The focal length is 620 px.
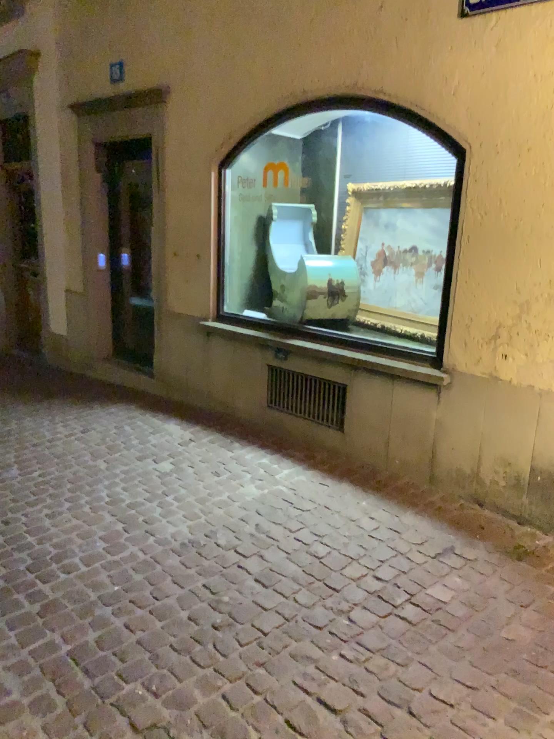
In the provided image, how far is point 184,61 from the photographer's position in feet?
14.3

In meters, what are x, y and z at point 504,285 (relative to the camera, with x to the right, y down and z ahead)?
(1.10, -0.36, 2.95)

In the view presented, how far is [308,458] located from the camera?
12.1 feet

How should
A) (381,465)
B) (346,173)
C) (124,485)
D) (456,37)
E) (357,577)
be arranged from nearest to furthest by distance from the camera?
(357,577) → (456,37) → (124,485) → (381,465) → (346,173)

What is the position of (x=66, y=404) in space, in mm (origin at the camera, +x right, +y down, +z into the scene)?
(-1651, 337, 4848)

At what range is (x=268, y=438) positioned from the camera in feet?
13.1

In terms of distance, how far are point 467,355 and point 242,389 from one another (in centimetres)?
176

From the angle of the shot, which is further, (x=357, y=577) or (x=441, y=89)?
(x=441, y=89)

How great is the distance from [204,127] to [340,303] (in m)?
1.55

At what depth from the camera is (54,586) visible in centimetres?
245

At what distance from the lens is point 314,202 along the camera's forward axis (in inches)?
186

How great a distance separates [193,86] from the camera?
170 inches

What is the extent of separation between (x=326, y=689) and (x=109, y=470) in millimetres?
2025

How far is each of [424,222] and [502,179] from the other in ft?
2.19

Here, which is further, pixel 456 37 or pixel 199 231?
pixel 199 231

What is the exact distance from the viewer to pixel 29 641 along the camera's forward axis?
2137 millimetres

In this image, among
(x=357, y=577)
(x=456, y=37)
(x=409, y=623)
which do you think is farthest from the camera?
(x=456, y=37)

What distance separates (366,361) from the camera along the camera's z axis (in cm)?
357

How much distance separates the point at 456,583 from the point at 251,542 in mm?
892

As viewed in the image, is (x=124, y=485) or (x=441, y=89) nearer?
(x=441, y=89)

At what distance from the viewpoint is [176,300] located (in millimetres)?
4762

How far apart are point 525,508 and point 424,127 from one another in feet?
6.47

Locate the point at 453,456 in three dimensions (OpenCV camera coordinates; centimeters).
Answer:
(94, 51, 328)
